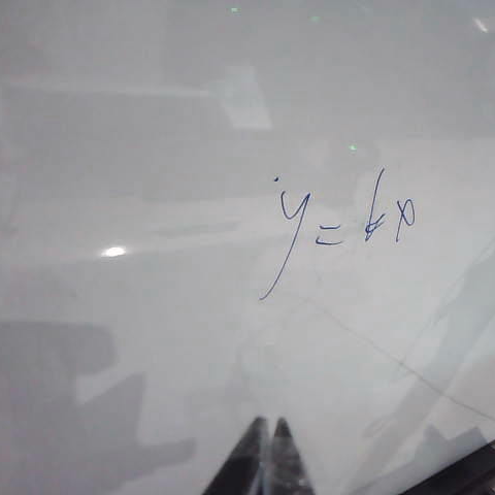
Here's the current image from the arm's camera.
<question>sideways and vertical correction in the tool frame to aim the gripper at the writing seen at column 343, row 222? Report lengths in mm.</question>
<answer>26 right / 57 down</answer>
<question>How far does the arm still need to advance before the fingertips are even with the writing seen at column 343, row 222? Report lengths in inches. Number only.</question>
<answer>8.6</answer>
